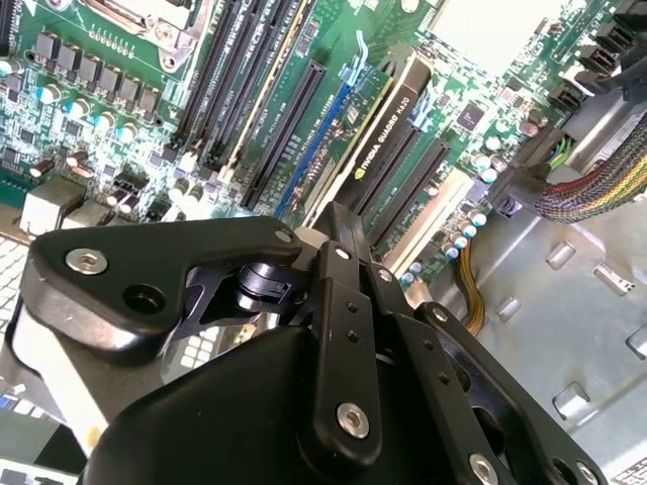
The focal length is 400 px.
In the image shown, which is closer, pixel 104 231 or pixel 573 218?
pixel 104 231

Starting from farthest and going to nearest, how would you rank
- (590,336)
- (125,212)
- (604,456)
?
1. (125,212)
2. (590,336)
3. (604,456)

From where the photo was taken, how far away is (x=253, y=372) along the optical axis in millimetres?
71

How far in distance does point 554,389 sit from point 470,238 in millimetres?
111

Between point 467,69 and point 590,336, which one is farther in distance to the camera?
point 467,69

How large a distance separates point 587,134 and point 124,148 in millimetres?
252

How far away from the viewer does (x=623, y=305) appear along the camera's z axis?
0.160m

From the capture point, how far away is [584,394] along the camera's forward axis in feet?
0.520

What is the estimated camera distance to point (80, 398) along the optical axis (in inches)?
2.41

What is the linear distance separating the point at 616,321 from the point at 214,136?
0.685ft

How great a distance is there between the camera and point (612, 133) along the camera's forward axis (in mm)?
199

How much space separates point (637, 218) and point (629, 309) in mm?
41

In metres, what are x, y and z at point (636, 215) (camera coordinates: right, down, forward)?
(0.136, -0.011, 0.171)

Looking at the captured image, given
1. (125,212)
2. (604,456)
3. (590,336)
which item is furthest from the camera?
(125,212)

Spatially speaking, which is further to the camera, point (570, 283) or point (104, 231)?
point (570, 283)

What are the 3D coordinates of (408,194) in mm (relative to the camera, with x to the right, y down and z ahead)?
(50, -27, 231)

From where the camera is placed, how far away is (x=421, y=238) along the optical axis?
24.4 cm

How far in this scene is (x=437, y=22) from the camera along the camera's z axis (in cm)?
19.5

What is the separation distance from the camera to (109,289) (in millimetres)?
67

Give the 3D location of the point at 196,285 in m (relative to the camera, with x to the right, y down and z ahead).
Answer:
(-0.030, 0.010, 0.094)

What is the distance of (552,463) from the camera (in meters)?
0.079

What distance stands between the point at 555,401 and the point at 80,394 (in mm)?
179

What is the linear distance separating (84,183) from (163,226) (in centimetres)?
18.2
